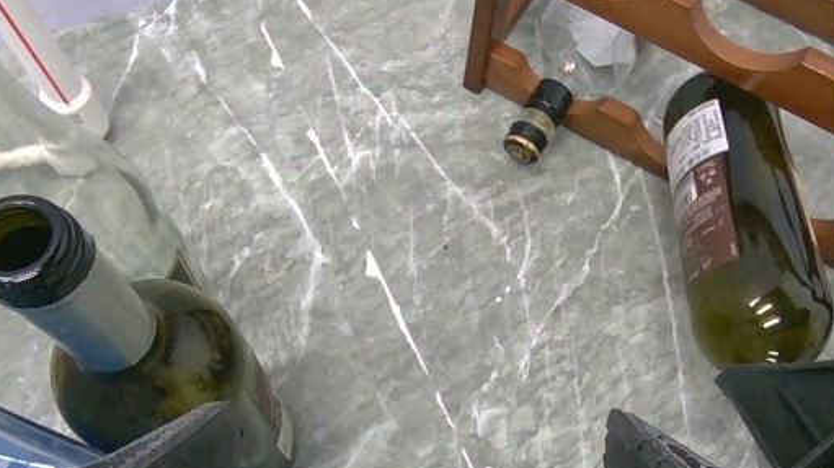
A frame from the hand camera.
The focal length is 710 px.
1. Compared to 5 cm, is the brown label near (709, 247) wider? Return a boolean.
False
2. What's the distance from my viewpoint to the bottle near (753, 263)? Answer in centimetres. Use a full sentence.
The bottle near (753, 263) appears at a camera distance of 37.4 cm.
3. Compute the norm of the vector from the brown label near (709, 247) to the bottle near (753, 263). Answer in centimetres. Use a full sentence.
Taking depth into account, the brown label near (709, 247) and the bottle near (753, 263) are 2.8 cm apart.
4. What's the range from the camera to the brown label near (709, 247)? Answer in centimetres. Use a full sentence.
In camera coordinates, the brown label near (709, 247) has a depth of 39.4 cm.
